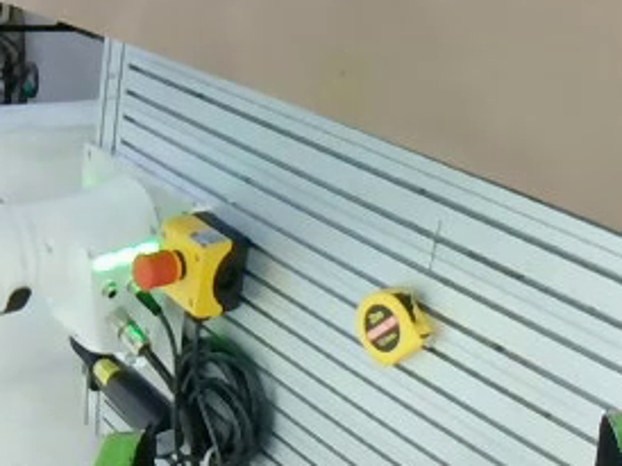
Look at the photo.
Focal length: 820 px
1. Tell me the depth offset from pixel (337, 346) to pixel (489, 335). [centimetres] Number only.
-12
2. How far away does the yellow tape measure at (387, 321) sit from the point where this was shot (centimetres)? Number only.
66
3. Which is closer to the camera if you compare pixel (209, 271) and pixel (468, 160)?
pixel (468, 160)
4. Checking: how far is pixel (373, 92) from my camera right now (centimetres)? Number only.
47
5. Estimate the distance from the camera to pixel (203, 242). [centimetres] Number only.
79
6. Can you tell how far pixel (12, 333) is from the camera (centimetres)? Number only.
191
